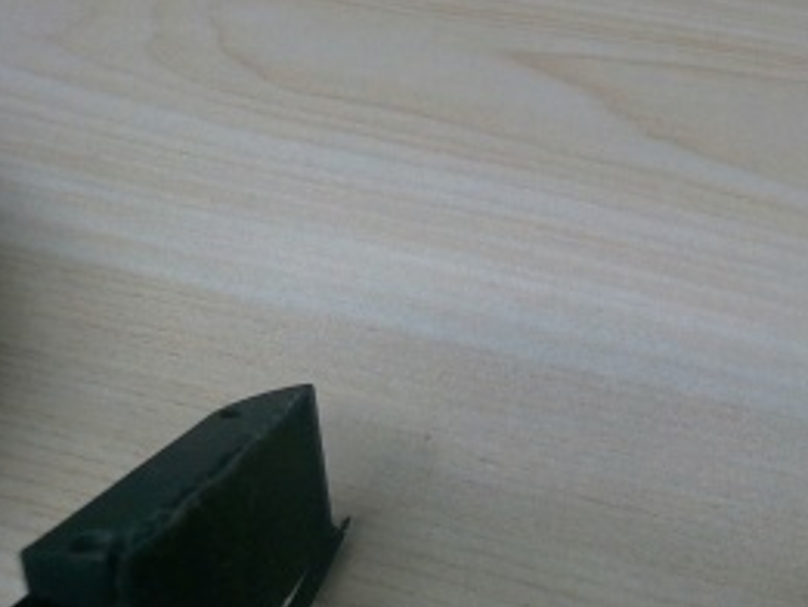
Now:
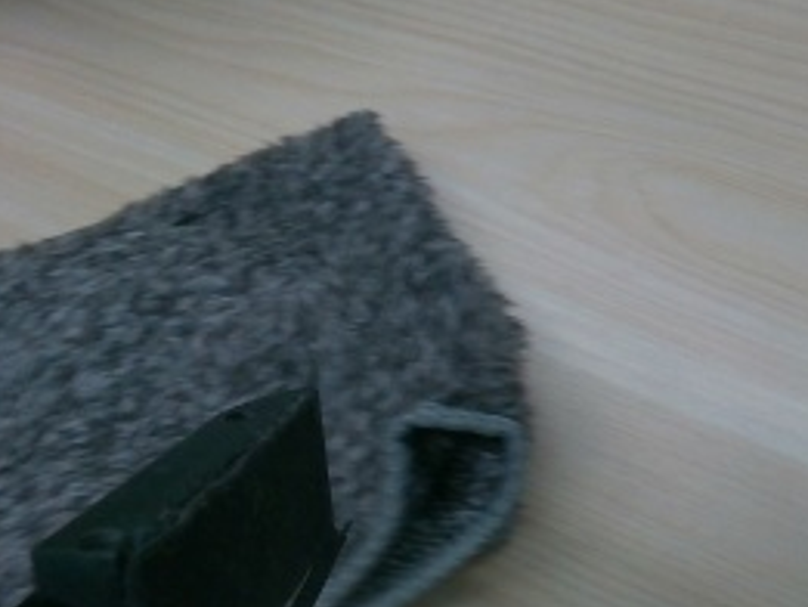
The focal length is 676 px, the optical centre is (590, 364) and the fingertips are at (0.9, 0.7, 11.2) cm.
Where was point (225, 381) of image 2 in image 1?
out of view
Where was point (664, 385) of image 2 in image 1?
[219, 264]
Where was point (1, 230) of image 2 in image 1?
out of view
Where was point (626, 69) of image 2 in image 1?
out of view
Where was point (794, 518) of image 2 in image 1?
[397, 411]
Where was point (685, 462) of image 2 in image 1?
[241, 363]
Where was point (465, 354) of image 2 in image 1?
out of view
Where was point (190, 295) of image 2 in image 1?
out of view
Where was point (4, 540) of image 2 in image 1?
out of view
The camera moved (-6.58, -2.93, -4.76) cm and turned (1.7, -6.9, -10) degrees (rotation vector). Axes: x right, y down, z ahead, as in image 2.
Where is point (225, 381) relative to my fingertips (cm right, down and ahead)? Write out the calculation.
Match in image 1: out of view, so can't triangulate
Estimated depth ~ 17.3 cm
Right of the camera = (x - centre x) * depth / focal length = (225 - 590) * 17.3 / 676 = -9.3 cm
Down from the camera = (y - centre y) * depth / focal length = (381 - 364) * 17.3 / 676 = 0.4 cm
Offset = (right, down, depth) - fingertips = (-9.3, 0.4, 17.3) - (0.9, 0.7, 11.2) = (-10.2, -0.3, 6.1) cm
Would the fingertips close on that exact spot? no
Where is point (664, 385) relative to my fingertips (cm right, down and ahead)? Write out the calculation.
Match in image 1: (219, 264)
Lens distortion: small
Without the rotation = (219, 264) rotated by (-1.7, 6.9, 10) degrees = (339, 237)
Shift in x = 339 - 664 = -325 px
Pixels from centre = 339 - 590 = -251 px
Depth = (focal length * move right - pixels from centre * move ahead) / shift = (676 * (-6.58) - (-251) * (-4.76)) / (-325) = (-4448.08 - 1194.76) / (-325) = -5642.84 / (-325) = 17.4 cm
Right of the camera = (x - centre x) * depth / focal length = (664 - 590) * 17.4 / 676 = 1.9 cm
Down from the camera = (y - centre y) * depth / focal length = (385 - 364) * 17.4 / 676 = 0.5 cm
Offset = (right, down, depth) - fingertips = (1.9, 0.5, 17.4) - (0.9, 0.7, 11.2) = (1.0, -0.2, 6.2) cm
Would the fingertips close on that exact spot? no
